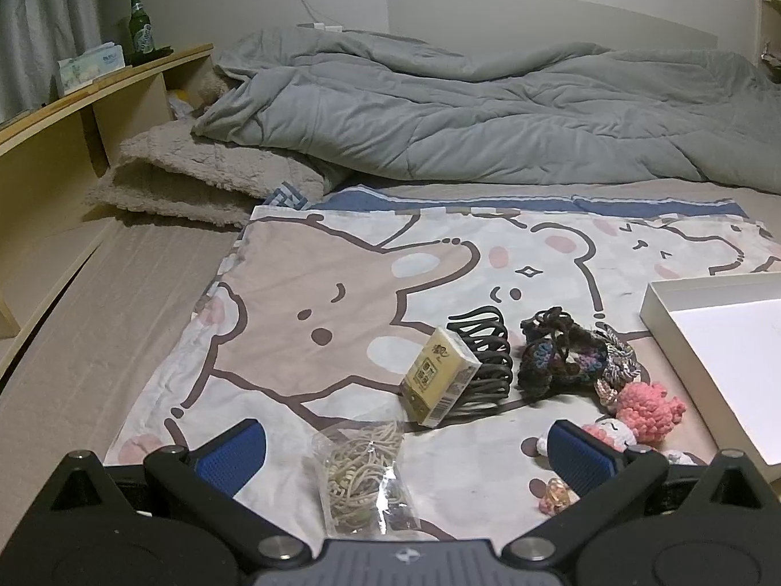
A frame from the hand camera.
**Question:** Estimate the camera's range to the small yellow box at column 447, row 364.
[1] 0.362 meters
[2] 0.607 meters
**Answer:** 1

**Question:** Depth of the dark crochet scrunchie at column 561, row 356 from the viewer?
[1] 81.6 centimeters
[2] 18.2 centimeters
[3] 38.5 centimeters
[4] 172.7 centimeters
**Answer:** 3

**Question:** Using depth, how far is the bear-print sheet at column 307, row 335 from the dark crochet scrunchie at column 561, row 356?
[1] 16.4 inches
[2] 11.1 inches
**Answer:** 2

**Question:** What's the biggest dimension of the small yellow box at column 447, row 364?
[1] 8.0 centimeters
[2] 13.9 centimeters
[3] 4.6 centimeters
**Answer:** 1

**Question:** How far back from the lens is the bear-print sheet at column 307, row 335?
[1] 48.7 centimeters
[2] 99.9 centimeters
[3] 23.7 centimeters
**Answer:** 1

